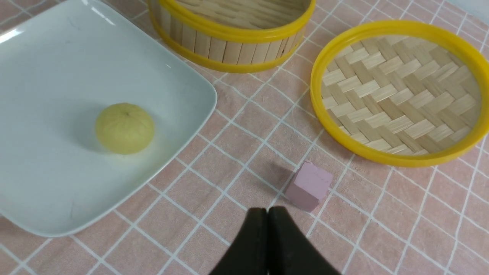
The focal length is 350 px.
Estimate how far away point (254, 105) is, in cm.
43.9
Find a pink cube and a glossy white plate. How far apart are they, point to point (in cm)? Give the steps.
Pink cube: at (310, 184), depth ≈ 35.8 cm
Glossy white plate: at (84, 63), depth ≈ 41.4 cm
Offset across the image ≈ 29.4 cm
Depth offset = 41.4 − 35.8 = 5.6 cm
Straight-line distance = √(offset across the image² + depth offset²) = √(29.4² + 5.6²) = 29.9 cm
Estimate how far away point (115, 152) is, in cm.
35.2
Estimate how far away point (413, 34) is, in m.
0.492
